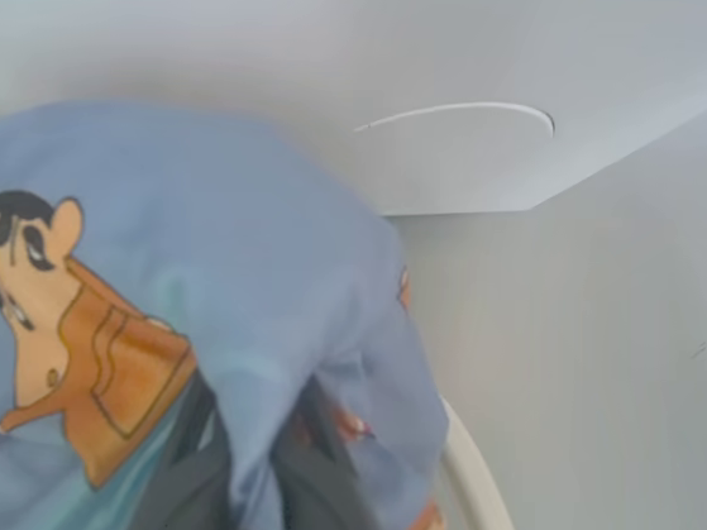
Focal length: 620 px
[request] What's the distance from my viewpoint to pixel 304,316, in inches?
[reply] It's roughly 3.6 inches from the lens.
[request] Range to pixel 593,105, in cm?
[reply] Depth: 24.5 centimetres.
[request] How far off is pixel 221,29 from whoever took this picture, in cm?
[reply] I'd say 14.4 centimetres.
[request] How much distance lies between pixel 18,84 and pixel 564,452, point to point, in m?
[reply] Close to 0.334 metres.
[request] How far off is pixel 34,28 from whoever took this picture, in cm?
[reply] 12.6 centimetres.
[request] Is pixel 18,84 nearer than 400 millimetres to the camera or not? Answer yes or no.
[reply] yes
